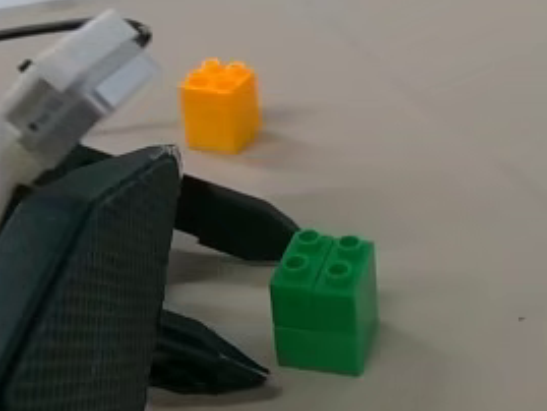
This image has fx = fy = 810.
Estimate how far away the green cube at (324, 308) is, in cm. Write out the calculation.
Real size ≈ 4.7 cm
Opposite edges: (324, 235), (324, 371)
Apparent size = 371 - 235 = 136 px
Distance = focal length × real size / apparent size = 810 × 4.7 / 136 = 28.0 cm
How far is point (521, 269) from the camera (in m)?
0.330
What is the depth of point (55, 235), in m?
0.071
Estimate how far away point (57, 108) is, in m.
0.254
